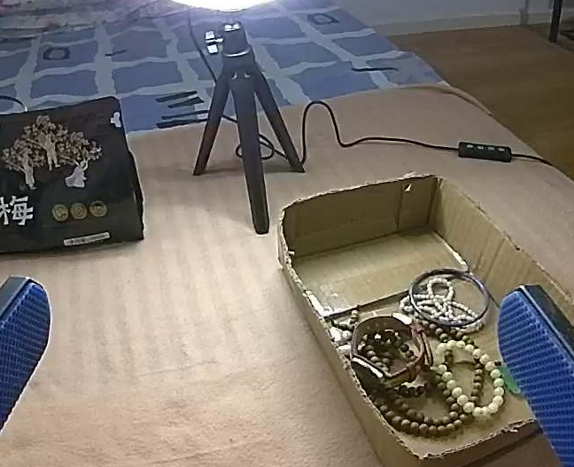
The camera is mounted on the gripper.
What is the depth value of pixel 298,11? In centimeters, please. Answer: 120.3
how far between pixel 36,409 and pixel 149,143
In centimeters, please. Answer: 40.5
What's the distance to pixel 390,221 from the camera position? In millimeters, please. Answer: 520
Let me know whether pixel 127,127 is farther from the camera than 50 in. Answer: no
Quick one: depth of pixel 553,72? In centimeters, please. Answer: 167.4
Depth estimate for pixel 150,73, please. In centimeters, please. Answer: 90.5
